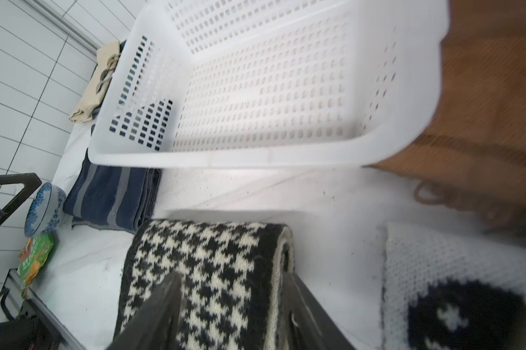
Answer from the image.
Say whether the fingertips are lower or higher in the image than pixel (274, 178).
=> Lower
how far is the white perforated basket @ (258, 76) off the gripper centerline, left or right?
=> 34 millimeters to the right
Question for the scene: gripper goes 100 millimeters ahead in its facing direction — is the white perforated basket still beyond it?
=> Yep
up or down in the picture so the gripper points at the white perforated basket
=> Up
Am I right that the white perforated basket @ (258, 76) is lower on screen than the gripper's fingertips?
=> Nope
